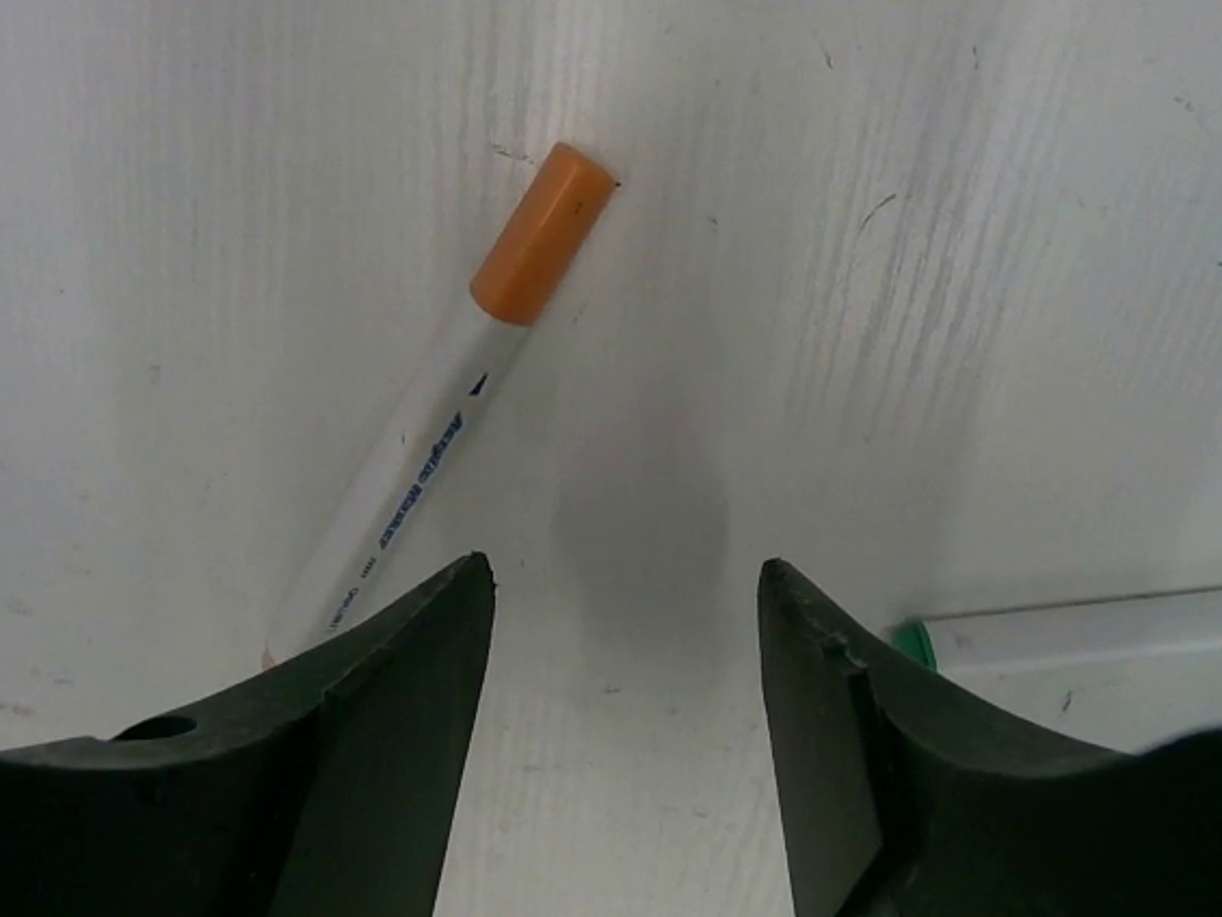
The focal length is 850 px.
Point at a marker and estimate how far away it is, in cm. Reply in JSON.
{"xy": [479, 336], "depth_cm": 15.4}
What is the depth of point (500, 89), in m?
0.14
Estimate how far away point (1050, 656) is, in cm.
17.9
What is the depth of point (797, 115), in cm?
14.6
